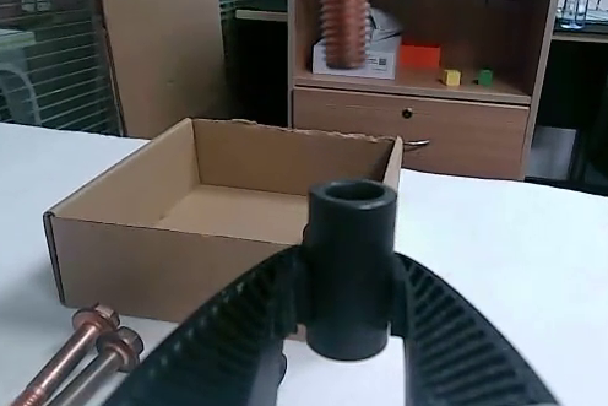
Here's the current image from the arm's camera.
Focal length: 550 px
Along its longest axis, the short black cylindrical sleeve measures 4.1 centimetres.
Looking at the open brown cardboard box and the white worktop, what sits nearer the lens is the open brown cardboard box.
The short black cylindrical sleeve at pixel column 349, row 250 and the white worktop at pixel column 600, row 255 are 28.7 centimetres apart.
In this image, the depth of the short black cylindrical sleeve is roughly 11.8 centimetres.
